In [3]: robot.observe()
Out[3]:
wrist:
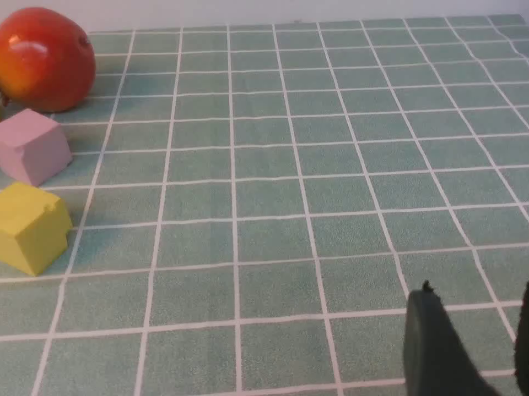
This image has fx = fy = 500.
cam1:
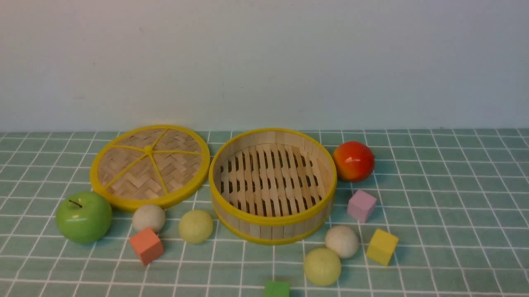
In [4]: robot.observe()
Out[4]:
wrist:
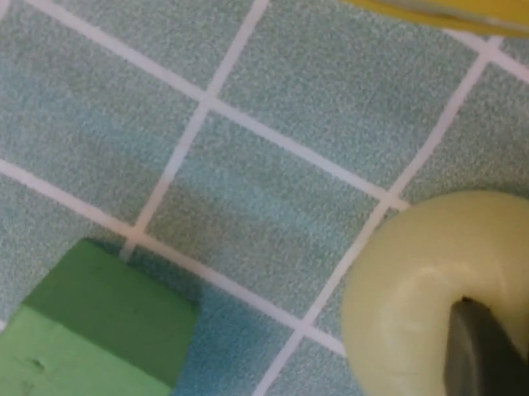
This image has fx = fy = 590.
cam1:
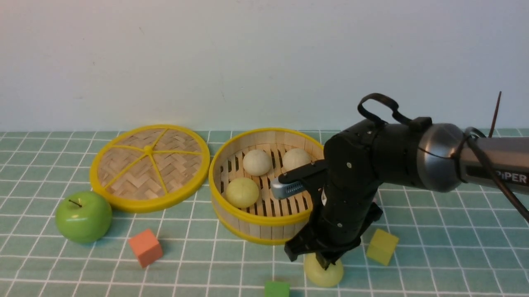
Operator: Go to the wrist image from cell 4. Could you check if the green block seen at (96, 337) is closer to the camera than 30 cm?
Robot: Yes.
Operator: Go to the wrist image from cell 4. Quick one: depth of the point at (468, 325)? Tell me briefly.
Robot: Roughly 9.9 cm.
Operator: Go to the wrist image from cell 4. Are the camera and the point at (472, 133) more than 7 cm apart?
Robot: Yes.
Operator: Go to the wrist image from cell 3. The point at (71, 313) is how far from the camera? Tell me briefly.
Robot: Depth: 27.2 cm.
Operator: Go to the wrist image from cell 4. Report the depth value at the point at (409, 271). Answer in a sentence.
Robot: It's 11.4 cm away.
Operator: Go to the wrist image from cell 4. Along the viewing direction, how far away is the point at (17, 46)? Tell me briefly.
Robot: About 13.4 cm.
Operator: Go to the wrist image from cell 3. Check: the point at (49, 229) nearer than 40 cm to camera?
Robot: Yes.
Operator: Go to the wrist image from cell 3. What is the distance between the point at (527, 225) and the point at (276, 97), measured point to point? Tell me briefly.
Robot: Best guess: 22.7 cm.
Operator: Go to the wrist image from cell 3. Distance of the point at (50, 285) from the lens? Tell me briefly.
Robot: Close to 28.6 cm.
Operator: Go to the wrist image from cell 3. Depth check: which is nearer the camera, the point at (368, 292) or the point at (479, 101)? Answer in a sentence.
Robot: The point at (368, 292) is closer.
